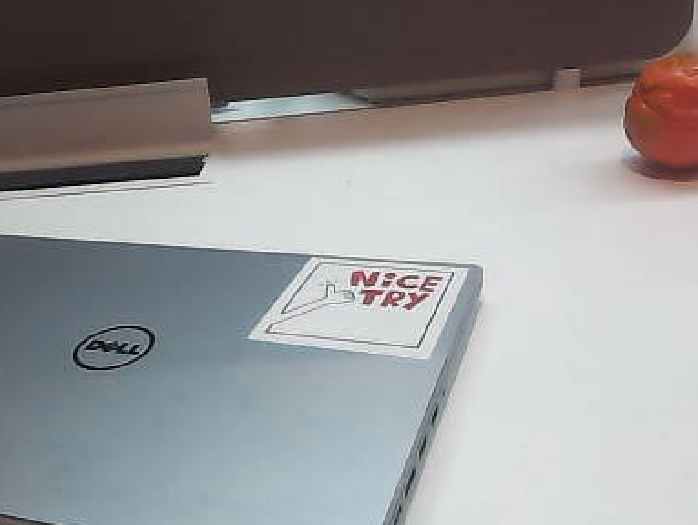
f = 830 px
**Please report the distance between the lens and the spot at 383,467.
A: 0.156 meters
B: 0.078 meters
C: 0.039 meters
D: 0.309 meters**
D: 0.309 meters

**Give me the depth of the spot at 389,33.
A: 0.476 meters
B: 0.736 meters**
B: 0.736 meters

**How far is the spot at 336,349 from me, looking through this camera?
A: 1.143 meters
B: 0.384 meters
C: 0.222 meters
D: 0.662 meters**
B: 0.384 meters

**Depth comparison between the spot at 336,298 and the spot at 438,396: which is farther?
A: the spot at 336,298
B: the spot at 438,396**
A: the spot at 336,298

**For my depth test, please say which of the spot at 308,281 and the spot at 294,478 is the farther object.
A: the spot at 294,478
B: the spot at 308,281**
B: the spot at 308,281

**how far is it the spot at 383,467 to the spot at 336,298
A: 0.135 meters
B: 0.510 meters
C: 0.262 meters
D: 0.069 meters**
A: 0.135 meters

